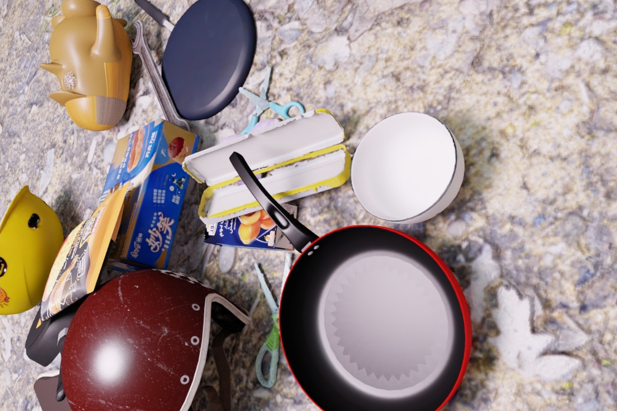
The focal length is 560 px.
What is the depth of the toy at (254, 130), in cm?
74.5
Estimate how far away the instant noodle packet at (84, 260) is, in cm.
78.2
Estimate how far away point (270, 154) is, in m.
0.648
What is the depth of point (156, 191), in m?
0.792
